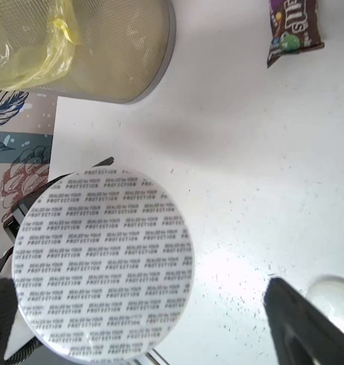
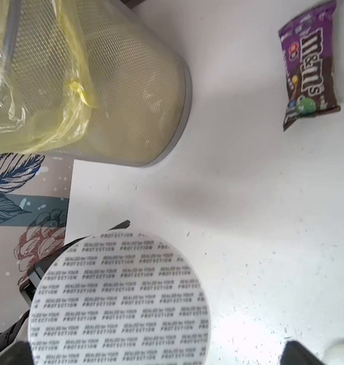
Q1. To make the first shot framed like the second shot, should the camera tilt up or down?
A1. Up.

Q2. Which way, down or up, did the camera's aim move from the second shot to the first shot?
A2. Down.

